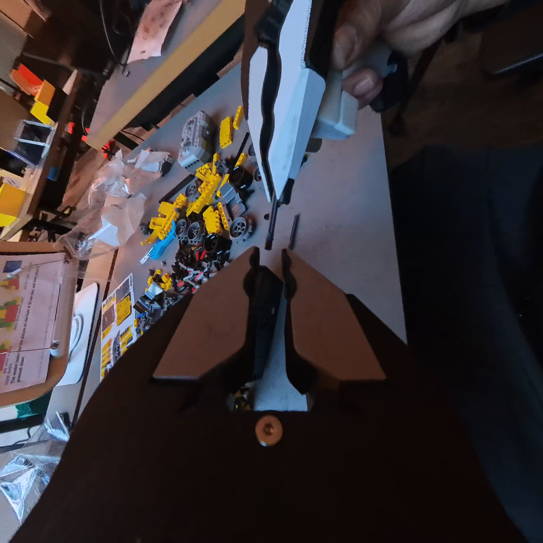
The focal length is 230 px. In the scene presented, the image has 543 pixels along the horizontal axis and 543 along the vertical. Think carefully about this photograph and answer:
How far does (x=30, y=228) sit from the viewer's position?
152.4 centimetres

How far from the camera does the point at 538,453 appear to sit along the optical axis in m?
0.187

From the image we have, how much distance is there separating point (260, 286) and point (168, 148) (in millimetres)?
484

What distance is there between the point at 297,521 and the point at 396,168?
405 mm

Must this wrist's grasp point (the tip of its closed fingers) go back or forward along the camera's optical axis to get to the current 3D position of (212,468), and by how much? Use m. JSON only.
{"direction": "back", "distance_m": 0.108}

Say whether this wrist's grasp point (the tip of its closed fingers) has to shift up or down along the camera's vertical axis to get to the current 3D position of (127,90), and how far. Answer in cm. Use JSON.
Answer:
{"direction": "up", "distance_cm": 41.6}

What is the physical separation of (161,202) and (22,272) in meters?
0.315

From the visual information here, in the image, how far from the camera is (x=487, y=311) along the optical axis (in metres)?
0.224

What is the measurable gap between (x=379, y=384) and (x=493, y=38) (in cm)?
37.2

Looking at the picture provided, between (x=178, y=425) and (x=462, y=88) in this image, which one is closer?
(x=178, y=425)

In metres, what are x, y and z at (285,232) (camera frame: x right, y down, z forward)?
(0.017, -0.048, 0.276)

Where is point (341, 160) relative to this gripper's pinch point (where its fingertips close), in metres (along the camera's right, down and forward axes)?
(0.079, -0.110, 0.106)

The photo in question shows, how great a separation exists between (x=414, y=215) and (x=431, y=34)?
0.568ft

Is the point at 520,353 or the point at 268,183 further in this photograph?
the point at 520,353

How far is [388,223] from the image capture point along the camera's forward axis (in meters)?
0.211

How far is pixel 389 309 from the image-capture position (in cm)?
19.3

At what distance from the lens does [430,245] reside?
10.47 inches

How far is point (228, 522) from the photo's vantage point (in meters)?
0.038

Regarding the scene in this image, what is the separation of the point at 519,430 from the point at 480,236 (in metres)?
0.180

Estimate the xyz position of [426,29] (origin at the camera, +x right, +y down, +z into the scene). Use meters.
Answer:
(0.106, -0.166, 0.156)

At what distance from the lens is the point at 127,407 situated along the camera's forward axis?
5.7 centimetres

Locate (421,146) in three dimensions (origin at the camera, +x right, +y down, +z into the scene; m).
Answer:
(0.565, -0.471, 0.860)

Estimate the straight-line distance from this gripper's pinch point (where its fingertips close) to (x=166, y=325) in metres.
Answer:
0.088

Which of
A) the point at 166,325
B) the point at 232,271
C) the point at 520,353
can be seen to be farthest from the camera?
the point at 520,353

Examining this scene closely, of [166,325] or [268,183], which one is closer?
[166,325]

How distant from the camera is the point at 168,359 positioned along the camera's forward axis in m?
0.069

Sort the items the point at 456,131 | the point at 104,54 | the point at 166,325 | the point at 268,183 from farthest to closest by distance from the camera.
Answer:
the point at 456,131 → the point at 104,54 → the point at 268,183 → the point at 166,325
